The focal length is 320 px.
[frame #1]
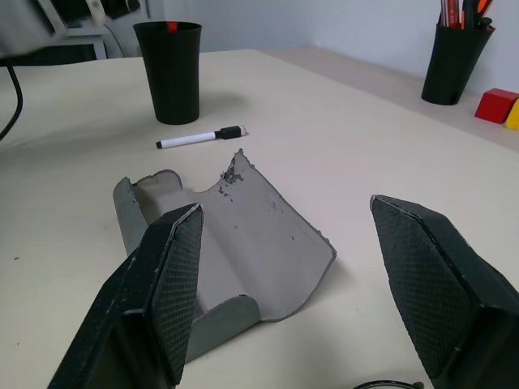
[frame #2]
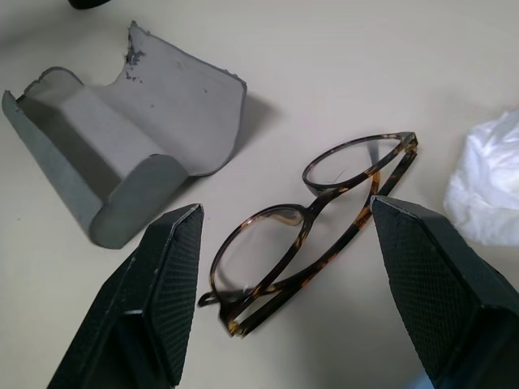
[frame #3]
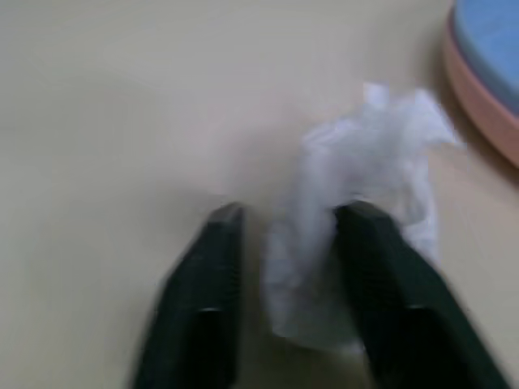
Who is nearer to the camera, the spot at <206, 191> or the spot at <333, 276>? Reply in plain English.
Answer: In the comparison between the spot at <206, 191> and the spot at <333, 276>, the closer to the camera is the spot at <333, 276>.
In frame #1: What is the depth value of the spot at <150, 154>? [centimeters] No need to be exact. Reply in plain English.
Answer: Along the camera's viewing axis, the spot at <150, 154> is 37 centimeters out.
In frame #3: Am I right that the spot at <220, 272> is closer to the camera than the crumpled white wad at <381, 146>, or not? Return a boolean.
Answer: True
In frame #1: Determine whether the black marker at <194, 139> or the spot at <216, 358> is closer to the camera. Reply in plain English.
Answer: Of the black marker at <194, 139> and the spot at <216, 358>, nearest the camera position is the spot at <216, 358>.
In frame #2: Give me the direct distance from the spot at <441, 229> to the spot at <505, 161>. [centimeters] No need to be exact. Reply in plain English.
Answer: The spot at <441, 229> and the spot at <505, 161> sit about 10 centimeters from each other.
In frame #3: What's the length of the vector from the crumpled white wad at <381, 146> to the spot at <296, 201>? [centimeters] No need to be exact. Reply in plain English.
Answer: Taking depth into account, the crumpled white wad at <381, 146> and the spot at <296, 201> are 3 centimeters apart.
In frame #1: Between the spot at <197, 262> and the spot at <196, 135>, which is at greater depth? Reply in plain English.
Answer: Comparing the spot at <197, 262> with the spot at <196, 135>, the object at greater depth is the spot at <196, 135>.
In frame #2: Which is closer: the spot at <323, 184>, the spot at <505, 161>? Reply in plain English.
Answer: In the comparison between the spot at <323, 184> and the spot at <505, 161>, the closer to the camera is the spot at <505, 161>.
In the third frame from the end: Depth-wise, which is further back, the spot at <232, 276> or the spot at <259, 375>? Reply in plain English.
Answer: Of the spot at <232, 276> and the spot at <259, 375>, the one farther from the camera is the spot at <232, 276>.
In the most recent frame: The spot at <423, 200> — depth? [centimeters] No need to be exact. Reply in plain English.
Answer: The spot at <423, 200> lies at roughly 9 centimeters from the camera.
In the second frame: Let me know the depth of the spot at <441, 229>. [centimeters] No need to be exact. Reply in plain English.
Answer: The picture puts the spot at <441, 229> at a depth of 7 centimeters.
